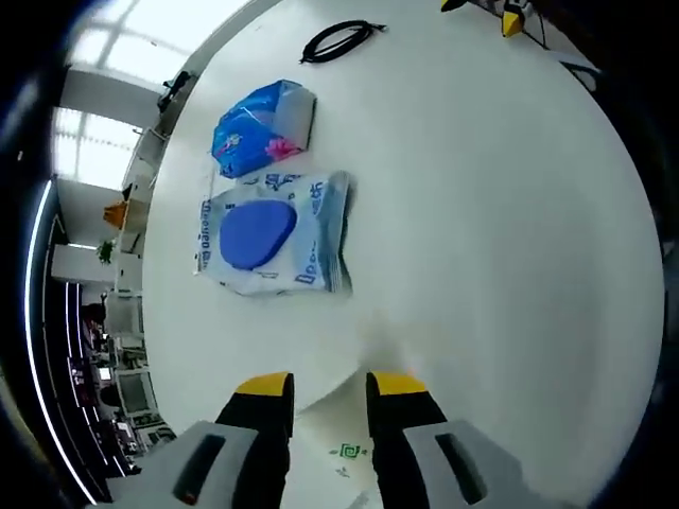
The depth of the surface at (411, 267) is 161 mm.
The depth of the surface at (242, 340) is 254 mm.
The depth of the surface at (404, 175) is 169 mm.
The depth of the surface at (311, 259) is 181 mm.
